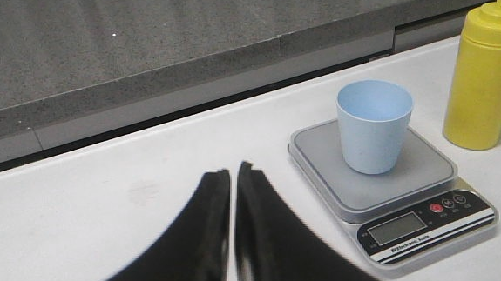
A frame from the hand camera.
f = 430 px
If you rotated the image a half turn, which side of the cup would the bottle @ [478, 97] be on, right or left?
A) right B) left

B) left

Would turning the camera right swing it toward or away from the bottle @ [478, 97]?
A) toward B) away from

A) toward

